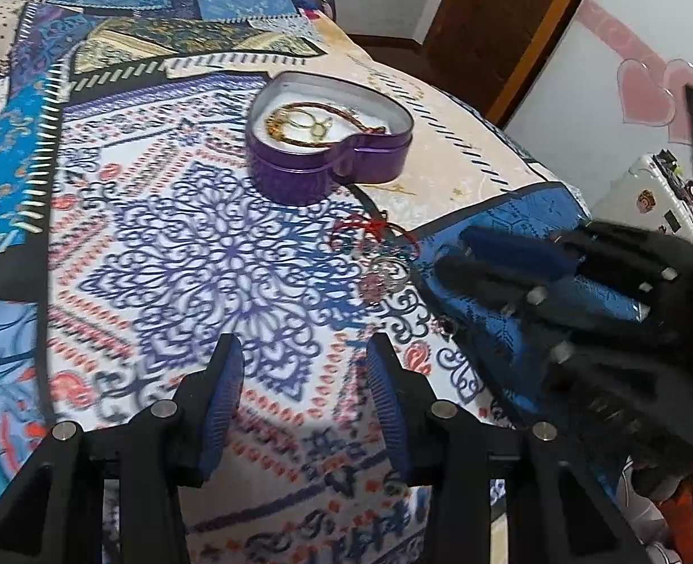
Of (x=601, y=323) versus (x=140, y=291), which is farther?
(x=140, y=291)

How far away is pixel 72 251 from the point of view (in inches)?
4.81

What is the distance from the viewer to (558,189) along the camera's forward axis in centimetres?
24.9

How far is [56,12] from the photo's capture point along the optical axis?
0.242m

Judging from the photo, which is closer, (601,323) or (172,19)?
(601,323)

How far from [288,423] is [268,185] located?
0.380 ft

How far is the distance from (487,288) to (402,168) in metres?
0.109

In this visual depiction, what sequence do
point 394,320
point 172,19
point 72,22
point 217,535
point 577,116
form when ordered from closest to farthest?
point 217,535, point 394,320, point 172,19, point 72,22, point 577,116

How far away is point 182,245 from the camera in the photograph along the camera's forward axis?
5.94 inches

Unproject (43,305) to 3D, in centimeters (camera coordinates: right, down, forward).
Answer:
(-12.0, 1.3, 10.1)

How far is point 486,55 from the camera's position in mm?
1473

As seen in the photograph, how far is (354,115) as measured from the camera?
8.06 inches

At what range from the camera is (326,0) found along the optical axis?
1.066 metres

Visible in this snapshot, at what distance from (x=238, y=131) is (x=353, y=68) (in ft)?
0.474

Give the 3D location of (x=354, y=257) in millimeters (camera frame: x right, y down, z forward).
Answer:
(4, -12, 170)

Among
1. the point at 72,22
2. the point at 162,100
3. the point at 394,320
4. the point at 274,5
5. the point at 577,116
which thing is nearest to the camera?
the point at 394,320

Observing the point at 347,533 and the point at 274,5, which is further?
the point at 274,5

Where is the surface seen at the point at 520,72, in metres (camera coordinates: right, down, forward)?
(0.613, -0.677, 0.911)

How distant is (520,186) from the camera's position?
224 millimetres

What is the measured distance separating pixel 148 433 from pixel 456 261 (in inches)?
4.94

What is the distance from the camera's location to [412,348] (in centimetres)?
15.0

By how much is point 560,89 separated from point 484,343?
1.144 metres

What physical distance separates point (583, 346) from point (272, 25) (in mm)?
656
